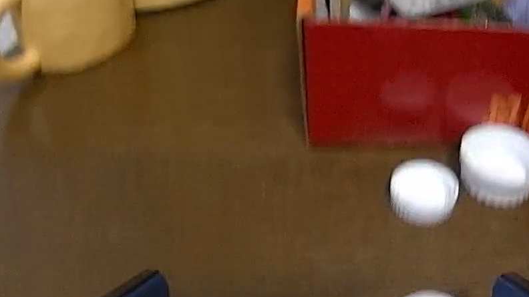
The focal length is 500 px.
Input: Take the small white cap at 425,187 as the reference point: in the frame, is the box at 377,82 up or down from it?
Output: Up.
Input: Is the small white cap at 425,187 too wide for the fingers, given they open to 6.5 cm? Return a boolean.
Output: False
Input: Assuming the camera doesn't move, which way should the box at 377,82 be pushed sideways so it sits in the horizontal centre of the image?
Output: Left.
